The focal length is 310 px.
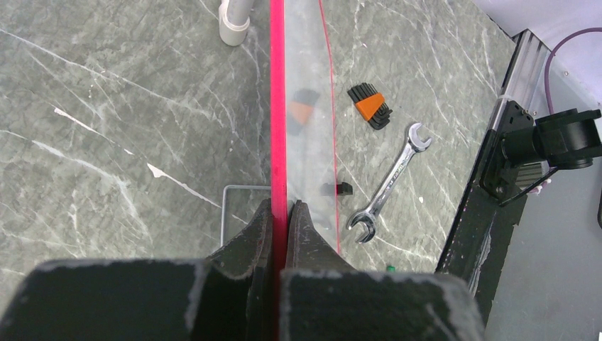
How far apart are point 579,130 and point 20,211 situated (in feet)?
2.309

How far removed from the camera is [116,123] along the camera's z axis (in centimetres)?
35.1

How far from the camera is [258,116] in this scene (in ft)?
1.357

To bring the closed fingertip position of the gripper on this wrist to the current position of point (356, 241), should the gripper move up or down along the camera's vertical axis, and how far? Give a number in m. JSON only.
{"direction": "down", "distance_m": 0.081}

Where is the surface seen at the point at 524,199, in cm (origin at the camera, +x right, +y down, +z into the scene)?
(42.1, 5.2, 56.8)

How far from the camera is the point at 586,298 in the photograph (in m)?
0.592

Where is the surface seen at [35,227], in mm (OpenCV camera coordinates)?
(-271, 57, 311)

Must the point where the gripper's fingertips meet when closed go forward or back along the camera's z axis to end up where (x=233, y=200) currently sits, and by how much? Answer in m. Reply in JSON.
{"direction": "forward", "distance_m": 0.236}

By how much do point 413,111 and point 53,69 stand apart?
49.5 centimetres

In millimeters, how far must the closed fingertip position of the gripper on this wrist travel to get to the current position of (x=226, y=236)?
249

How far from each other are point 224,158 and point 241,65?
0.431 ft

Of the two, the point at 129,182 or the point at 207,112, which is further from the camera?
the point at 207,112

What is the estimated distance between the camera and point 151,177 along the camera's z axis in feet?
1.166

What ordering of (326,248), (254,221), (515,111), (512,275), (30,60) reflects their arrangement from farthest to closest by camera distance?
1. (515,111)
2. (512,275)
3. (30,60)
4. (254,221)
5. (326,248)

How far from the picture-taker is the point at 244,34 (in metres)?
0.390

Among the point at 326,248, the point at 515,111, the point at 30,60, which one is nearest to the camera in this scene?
the point at 326,248

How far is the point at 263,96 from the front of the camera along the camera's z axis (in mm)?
420

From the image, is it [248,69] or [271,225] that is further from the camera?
[248,69]

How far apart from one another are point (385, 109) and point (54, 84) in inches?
16.96

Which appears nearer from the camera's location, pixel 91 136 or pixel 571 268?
pixel 91 136

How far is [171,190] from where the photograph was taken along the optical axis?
1.185ft

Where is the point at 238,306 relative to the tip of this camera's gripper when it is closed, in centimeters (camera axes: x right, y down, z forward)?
(-0.4, 0.4, -10.0)

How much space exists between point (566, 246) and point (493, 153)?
25.4 cm

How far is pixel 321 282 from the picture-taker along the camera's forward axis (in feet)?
0.107

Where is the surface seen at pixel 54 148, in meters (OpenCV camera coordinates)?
(-0.265, -0.026, 0.326)

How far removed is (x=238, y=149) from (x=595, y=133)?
1.620ft

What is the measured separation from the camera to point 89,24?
0.356 m
